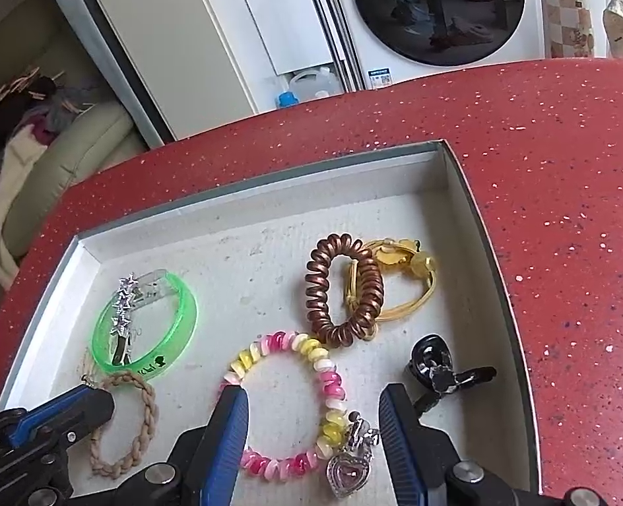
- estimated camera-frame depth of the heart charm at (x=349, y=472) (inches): 5.6
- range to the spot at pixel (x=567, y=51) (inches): 39.4
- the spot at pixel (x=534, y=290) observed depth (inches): 7.1
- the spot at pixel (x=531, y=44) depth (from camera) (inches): 38.8
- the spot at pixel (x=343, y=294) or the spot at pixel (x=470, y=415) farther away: spot at pixel (x=343, y=294)
